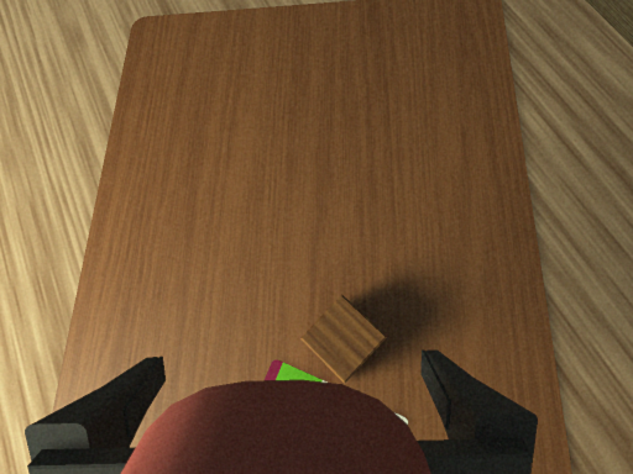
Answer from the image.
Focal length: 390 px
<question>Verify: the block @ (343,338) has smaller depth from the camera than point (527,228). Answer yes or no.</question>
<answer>Yes</answer>
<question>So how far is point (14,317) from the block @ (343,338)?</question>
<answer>Roughly 9.0 in</answer>
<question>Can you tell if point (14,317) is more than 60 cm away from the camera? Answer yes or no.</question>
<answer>No</answer>
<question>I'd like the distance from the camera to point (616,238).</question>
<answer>Roughly 9.5 in</answer>
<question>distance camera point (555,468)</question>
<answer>Roughly 8.2 in</answer>
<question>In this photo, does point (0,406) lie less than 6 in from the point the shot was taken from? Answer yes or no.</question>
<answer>No</answer>
